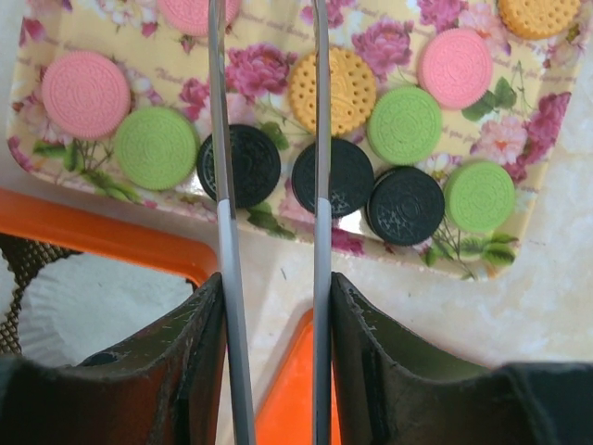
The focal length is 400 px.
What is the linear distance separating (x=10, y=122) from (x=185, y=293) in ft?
0.410

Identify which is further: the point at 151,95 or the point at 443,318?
the point at 443,318

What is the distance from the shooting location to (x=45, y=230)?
6.91 inches

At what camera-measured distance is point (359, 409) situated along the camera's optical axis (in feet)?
0.266

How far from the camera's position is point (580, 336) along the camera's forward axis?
0.284m

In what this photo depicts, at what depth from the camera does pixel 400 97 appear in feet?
0.744

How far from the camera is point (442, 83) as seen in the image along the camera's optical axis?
0.230 m

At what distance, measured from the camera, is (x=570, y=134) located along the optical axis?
0.259m

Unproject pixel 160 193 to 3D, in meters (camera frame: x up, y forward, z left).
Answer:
(0.016, 0.223, 0.076)

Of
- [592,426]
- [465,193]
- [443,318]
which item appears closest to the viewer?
[592,426]

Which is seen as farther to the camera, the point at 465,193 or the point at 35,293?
the point at 465,193

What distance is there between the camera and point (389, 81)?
0.233 meters

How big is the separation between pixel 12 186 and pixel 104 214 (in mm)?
51

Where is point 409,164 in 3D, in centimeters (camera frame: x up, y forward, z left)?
(3.4, 23.9, -6.7)

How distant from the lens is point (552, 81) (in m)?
0.243

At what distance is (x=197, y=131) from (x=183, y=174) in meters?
0.026
